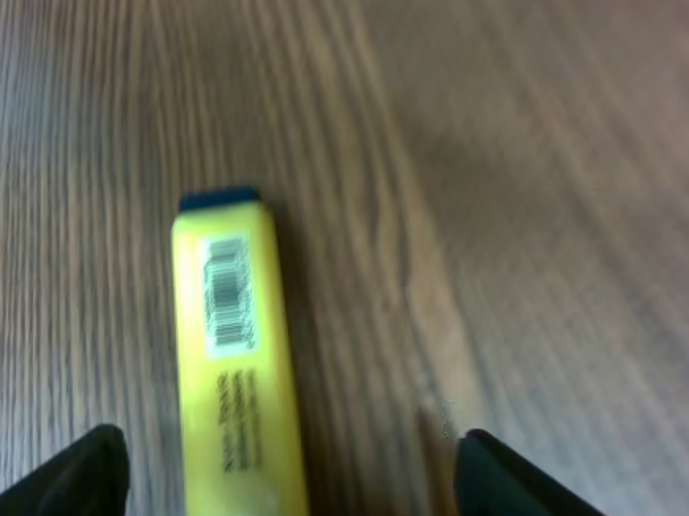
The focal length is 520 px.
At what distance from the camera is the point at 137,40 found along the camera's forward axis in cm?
16.5

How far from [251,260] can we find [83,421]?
2.25 inches

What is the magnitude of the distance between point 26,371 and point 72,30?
117mm

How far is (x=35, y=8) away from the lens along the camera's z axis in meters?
0.173

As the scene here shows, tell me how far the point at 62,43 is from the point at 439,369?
159mm

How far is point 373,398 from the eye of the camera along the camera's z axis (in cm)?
12.1

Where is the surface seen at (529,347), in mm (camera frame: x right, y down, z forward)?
(44, 21, 127)

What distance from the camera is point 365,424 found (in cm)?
11.9

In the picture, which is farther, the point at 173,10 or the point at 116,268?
the point at 173,10

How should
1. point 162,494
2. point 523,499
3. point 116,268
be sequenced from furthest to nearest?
point 116,268 → point 162,494 → point 523,499

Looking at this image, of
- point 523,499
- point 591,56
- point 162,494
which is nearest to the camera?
point 523,499

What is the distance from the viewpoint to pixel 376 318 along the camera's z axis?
0.129m

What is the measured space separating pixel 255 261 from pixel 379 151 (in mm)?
52

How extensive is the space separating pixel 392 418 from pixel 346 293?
0.032 meters

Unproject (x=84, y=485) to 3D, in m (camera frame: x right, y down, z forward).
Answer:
(-0.039, 0.034, 0.073)

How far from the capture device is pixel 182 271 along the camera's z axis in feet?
0.386

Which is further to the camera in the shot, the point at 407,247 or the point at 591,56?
the point at 591,56

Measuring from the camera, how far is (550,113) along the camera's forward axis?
0.504 feet

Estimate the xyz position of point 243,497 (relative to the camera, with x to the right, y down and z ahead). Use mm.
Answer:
(-20, 47, 98)

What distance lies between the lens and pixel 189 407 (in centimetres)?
10.5

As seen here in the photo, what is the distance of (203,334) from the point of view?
0.111 m

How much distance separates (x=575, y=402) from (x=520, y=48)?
10.6cm

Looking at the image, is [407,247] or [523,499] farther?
[407,247]
